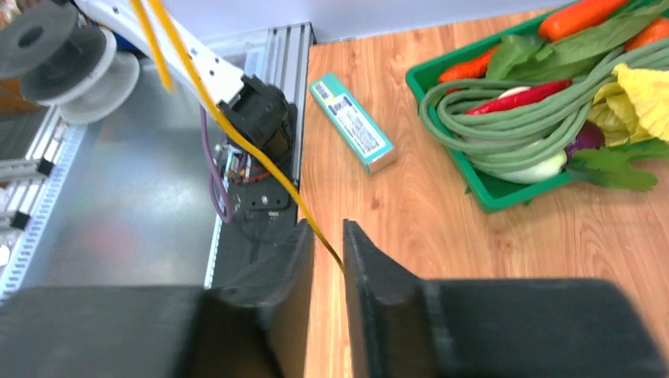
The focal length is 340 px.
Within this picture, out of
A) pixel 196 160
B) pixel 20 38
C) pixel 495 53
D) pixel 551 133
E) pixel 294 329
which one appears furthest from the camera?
pixel 20 38

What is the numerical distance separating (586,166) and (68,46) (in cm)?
88.3

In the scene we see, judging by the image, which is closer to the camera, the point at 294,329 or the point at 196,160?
the point at 294,329

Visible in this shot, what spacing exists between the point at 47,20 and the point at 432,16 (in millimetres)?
743

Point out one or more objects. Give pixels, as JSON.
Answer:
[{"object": "yellow-orange cable", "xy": [237, 134]}]

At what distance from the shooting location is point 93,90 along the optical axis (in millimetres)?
691

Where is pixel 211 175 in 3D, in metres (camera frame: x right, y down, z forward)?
(-0.199, -0.020, 0.563)

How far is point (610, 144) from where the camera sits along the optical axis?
41.2 cm

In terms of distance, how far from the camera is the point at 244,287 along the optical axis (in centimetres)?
7.6

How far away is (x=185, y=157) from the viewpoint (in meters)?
0.598

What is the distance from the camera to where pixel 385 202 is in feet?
1.588

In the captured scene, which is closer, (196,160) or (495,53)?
(495,53)

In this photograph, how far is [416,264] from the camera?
437 millimetres

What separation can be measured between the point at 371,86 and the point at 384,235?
0.270 m

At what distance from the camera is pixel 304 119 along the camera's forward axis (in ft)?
1.916

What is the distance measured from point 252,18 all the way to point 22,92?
0.475 m

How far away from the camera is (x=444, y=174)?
0.484 metres

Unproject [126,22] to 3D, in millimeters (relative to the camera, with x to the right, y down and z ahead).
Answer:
(-230, -186, 377)
